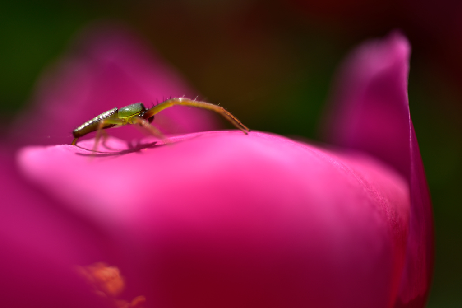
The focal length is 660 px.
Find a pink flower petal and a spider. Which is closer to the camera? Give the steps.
Pink flower petal: at (243, 217), depth ≈ 4.0 cm
Spider: at (145, 117), depth ≈ 6.0 cm
Comparison: 4.0 < 6.0
Closer to the camera: pink flower petal
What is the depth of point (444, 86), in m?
0.081
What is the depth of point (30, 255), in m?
0.041
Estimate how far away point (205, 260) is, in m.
0.040
